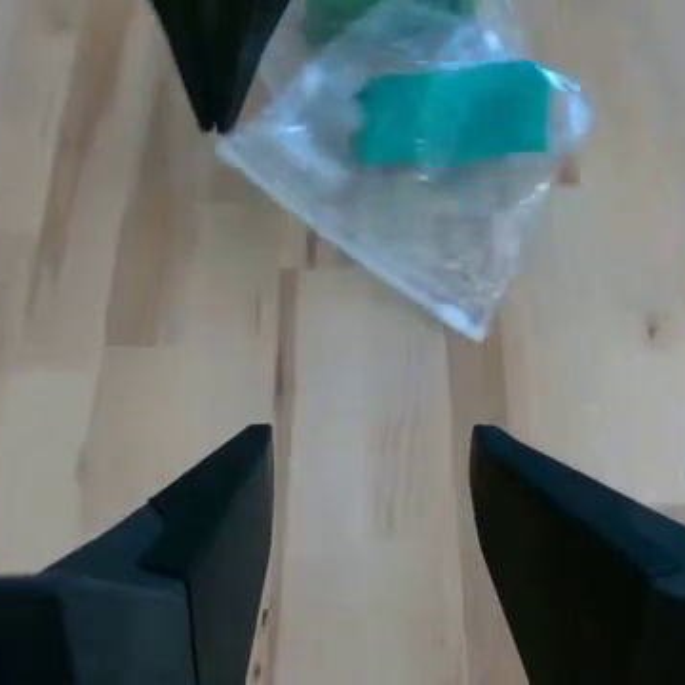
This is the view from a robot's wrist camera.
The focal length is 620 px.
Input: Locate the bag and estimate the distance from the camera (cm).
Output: (430, 162), 36 cm
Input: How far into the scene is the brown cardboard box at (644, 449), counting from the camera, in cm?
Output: I can't find the brown cardboard box in this picture.
